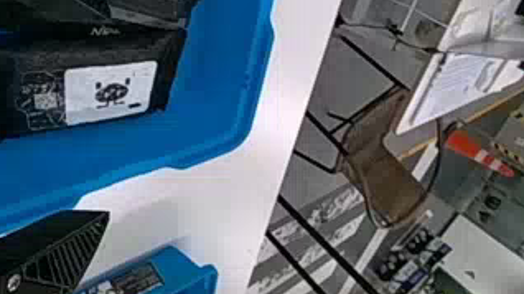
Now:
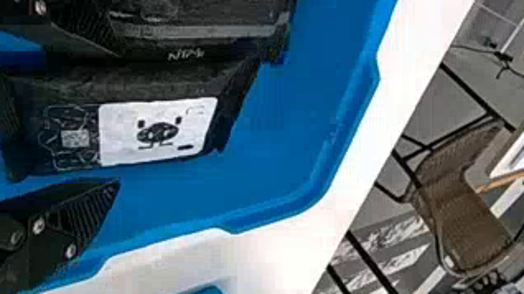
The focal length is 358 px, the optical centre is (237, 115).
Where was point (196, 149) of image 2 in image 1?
[144, 107]
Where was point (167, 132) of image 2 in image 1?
[119, 92]
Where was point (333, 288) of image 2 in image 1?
[287, 267]
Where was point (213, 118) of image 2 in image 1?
[155, 79]
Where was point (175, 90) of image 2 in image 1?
[124, 55]
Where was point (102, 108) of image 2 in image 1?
[67, 73]
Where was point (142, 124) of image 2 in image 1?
[99, 86]
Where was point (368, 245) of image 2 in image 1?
[312, 221]
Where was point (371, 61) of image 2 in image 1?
[266, 21]
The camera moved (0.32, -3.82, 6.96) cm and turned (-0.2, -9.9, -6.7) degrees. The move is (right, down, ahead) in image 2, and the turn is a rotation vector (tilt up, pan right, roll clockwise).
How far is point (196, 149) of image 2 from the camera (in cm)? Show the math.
Same point in image 1: (144, 107)
Lens distortion: small
With the camera's turn undone = (144, 107) rotated by (0.2, 9.9, 6.7) degrees = (209, 99)
Parallax in y = 99 - 149 = -50 px
Pixels from centre = 99 - 115 = -16 px
Depth = (focal length * move down - pixels from centre * move ahead) / parallax = (358 * (-3.82) - (-16) * 6.96) / (-50) = (-1367.56 - (-111.36)) / (-50) = -1256.2 / (-50) = 25.1 cm
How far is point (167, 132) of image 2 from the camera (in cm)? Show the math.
Same point in image 1: (119, 92)
Lens distortion: small
With the camera's turn undone = (119, 92) rotated by (0.2, 9.9, 6.7) degrees = (188, 82)
Parallax in y = 82 - 132 = -50 px
Pixels from centre = 82 - 115 = -33 px
Depth = (focal length * move down - pixels from centre * move ahead) / parallax = (358 * (-3.82) - (-33) * 6.96) / (-50) = (-1367.56 - (-229.68)) / (-50) = -1137.88 / (-50) = 22.8 cm
